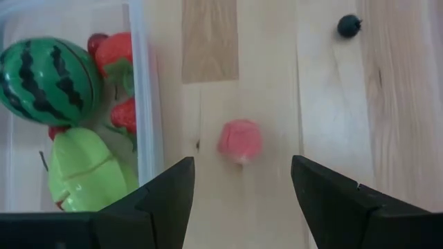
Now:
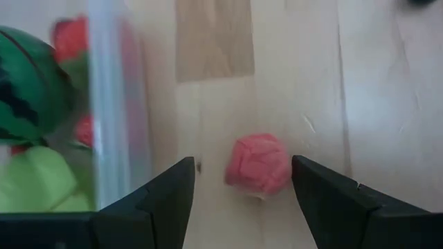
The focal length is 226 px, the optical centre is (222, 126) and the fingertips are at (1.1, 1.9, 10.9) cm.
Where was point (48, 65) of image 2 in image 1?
[91, 68]
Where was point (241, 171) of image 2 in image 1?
[228, 144]
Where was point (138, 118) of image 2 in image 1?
[154, 108]
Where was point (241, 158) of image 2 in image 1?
[228, 135]
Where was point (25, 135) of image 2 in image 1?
[72, 118]
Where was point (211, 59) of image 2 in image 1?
[208, 66]
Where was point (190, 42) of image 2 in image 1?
[192, 54]
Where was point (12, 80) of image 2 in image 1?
[71, 77]
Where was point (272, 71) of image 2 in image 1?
[251, 77]
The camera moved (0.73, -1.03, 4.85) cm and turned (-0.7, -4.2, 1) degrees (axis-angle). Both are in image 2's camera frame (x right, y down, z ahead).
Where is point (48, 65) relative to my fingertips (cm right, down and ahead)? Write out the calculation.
Match in image 1: (91, 68)
Lens distortion: small
Corrected for the turn = (91, 68) rotated by (0.7, 4.2, -1) degrees = (111, 69)
Parallax in x = 111 - 48 = 63 px
Pixels from centre = 111 - 222 = -111 px
Depth = (focal length · move right - pixels from centre · move ahead) / parallax = (226 · 0.73 - (-111) · 4.85) / 63 = (164.98 - (-538.35)) / 63 = 703.33 / 63 = 11.2 cm
Right of the camera ≈ -8.8 cm
Down from the camera ≈ -3.1 cm
Offset = (right, down, depth) - fingertips = (-8.8, -3.1, 11.2) - (1.1, 1.9, 10.9) = (-9.9, -5.0, 0.3) cm
Between the fingers? no
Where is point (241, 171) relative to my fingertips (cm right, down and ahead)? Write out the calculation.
Match in image 1: (228, 144)
Lens distortion: small
Corrected for the turn = (228, 144) rotated by (0.7, 4.2, -1) degrees = (245, 141)
Parallax in y = 141 - 171 = -30 px
Pixels from centre = 141 - 126 = 15 px
Depth = (focal length · move down - pixels from centre · move ahead) / parallax = (226 · (-1.03) - 15 · 4.85) / (-30) = (-232.78 - 72.75) / (-30) = -305.53 / (-30) = 10.2 cm
Right of the camera = (x - centre x) · depth / focal length = (241 - 222) · 10.2 / 226 = 0.9 cm
Down from the camera = (y - centre y) · depth / focal length = (171 - 126) · 10.2 / 226 = 2.0 cm
Offset = (right, down, depth) - fingertips = (0.9, 2.0, 10.2) - (1.1, 1.9, 10.9) = (-0.2, 0.1, -0.7) cm
Between the fingers? yes
